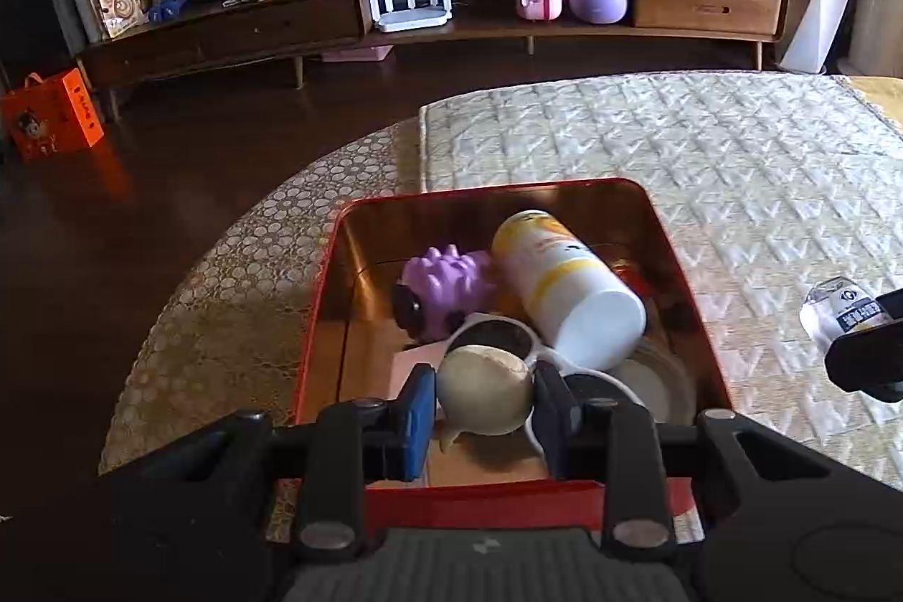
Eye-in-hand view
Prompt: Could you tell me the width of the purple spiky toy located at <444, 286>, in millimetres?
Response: My estimate is 41 millimetres.

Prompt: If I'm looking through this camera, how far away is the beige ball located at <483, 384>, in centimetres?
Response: Estimated at 14.6 centimetres.

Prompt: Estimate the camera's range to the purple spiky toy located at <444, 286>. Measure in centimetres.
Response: That's 27.3 centimetres.

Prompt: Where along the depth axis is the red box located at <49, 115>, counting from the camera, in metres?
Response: About 1.499 metres.

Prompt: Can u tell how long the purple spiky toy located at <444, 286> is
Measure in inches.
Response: I'd guess 2.4 inches.

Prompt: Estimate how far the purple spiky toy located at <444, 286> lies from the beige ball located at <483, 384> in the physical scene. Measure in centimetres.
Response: About 13.0 centimetres apart.

